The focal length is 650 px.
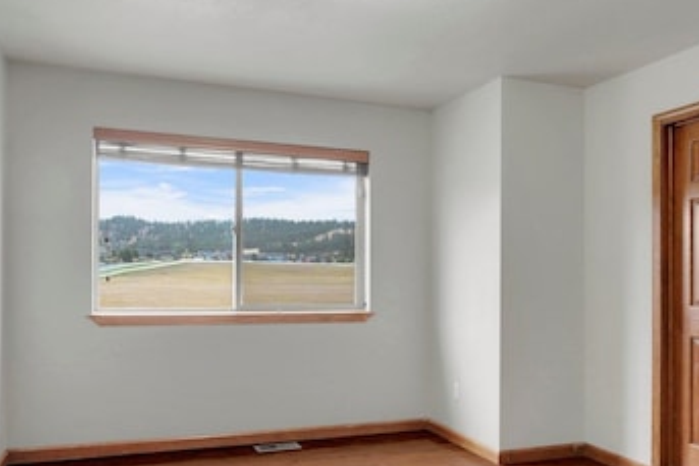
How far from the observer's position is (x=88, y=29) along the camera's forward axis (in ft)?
11.6

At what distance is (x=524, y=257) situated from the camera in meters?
4.15

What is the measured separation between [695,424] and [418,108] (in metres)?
2.87

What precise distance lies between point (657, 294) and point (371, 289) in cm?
197

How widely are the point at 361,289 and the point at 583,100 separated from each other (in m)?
2.04

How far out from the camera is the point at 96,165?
432 centimetres

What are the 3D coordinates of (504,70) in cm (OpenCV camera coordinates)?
(95, -99, 404)

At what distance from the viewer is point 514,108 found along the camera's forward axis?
4192mm

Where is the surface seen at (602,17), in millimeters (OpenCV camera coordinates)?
(1227, -1040, 3211)

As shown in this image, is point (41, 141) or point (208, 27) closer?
point (208, 27)

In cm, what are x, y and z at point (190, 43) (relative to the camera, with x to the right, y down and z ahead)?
(-87, -104, 370)

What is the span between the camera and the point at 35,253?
4081 mm

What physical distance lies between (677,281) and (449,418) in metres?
1.83

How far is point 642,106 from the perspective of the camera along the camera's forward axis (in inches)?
153

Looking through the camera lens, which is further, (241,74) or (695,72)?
(241,74)

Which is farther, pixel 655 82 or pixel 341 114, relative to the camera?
pixel 341 114

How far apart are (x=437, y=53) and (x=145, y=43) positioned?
1.63 m

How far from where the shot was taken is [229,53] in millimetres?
3855

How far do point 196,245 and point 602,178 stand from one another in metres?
2.73

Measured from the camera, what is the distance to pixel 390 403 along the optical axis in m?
4.80

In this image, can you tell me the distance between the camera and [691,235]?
359cm
